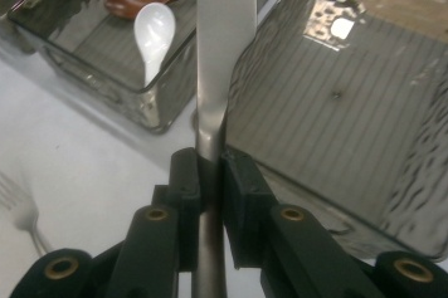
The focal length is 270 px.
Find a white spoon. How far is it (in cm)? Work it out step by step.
Location: (154, 20)
Edge pixels: (137, 44), (170, 44)
Size in the image = 170 - 137 = 33 px
Actual size: about 3.4 cm
Distance = focal length * actual size / size in the image = 270 * 3.4 / 33 = 27.8 cm
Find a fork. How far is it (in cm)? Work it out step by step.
Location: (11, 198)
Edge pixels: (10, 216), (31, 198)
Size in the image = sqrt((31 - 10)^2 + (216 - 198)^2) = 28 px
Actual size: about 2.4 cm
Distance = focal length * actual size / size in the image = 270 * 2.4 / 28 = 23.1 cm
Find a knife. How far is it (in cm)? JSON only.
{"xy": [227, 24], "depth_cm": 7.9}
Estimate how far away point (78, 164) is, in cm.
25.8
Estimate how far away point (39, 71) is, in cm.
30.4
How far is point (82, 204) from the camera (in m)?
0.24
